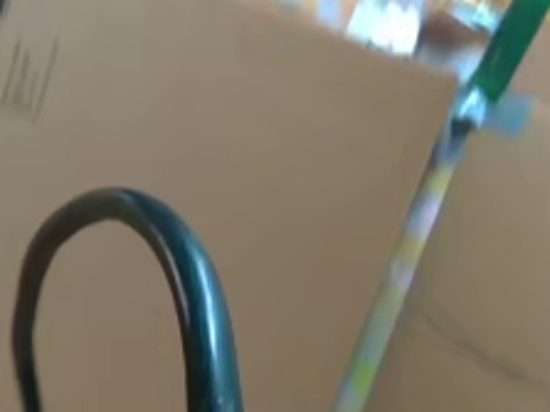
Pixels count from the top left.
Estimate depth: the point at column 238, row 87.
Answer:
That's 28 inches.
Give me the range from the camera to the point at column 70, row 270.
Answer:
26 inches, roughly.
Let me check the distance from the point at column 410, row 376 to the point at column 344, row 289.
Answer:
About 7 inches apart.
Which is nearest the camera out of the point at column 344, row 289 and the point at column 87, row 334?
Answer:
That's the point at column 87, row 334.
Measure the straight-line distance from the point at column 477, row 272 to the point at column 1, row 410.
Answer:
About 23 inches, straight-line.
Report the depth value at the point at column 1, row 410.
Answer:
The point at column 1, row 410 sits about 26 inches away.
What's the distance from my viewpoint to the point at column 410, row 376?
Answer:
About 41 inches.
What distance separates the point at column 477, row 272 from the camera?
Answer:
39 inches.
